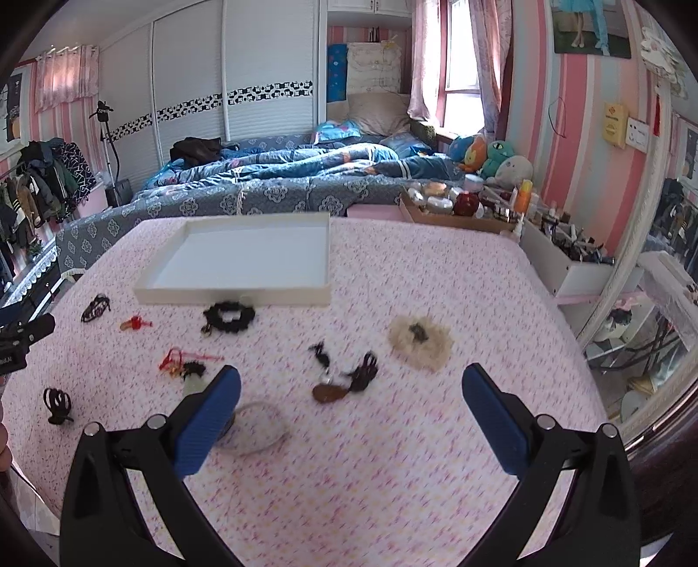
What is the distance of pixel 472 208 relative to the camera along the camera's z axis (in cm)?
64.4

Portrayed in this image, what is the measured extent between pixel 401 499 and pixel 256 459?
0.137m

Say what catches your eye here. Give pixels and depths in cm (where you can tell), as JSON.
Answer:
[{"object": "black scrunchie", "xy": [229, 317], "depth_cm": 34.7}, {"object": "white shallow tray", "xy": [323, 294], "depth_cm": 35.9}, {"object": "red knot", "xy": [136, 324], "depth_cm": 30.9}, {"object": "black cord bracelet", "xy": [94, 307]}, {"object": "beige fluffy scrunchie", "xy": [421, 343], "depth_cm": 30.0}, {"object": "white drawer", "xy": [567, 261], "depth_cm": 48.8}]

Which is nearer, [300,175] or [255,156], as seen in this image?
[300,175]

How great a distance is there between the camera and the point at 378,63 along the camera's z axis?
1.985 metres

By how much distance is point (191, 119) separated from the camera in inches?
85.02

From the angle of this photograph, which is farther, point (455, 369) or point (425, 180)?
point (425, 180)

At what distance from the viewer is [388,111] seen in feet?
7.019

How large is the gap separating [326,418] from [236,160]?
1772mm

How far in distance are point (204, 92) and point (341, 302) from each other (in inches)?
120.55

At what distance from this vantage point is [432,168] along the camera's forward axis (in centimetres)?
105.6

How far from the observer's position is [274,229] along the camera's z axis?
1.763 ft

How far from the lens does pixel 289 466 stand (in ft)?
0.656

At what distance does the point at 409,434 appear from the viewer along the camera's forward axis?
0.751 feet

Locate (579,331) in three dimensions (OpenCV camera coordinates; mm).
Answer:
(727, 142, 611)

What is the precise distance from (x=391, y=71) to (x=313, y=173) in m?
1.787

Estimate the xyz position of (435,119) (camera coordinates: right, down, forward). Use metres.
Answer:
(0.724, -1.411, 1.867)

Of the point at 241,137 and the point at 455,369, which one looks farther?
the point at 241,137
